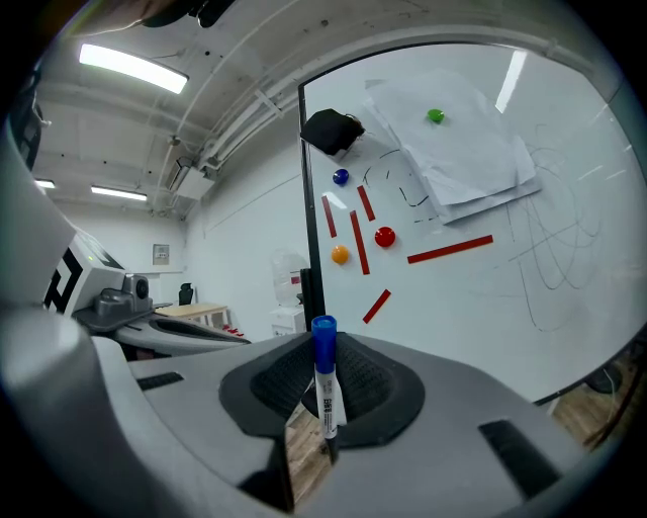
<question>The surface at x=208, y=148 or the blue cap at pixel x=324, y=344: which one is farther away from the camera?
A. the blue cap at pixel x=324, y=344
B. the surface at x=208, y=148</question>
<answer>B. the surface at x=208, y=148</answer>
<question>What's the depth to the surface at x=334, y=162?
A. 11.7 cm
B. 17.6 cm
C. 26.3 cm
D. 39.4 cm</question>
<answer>C. 26.3 cm</answer>
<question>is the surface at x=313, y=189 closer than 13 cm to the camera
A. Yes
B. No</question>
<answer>B. No</answer>
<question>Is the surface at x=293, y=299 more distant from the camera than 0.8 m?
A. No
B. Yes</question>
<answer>B. Yes</answer>
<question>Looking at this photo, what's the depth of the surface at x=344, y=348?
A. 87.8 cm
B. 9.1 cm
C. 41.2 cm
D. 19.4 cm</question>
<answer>B. 9.1 cm</answer>
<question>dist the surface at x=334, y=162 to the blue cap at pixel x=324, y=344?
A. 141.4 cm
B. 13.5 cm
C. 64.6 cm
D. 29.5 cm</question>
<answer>D. 29.5 cm</answer>
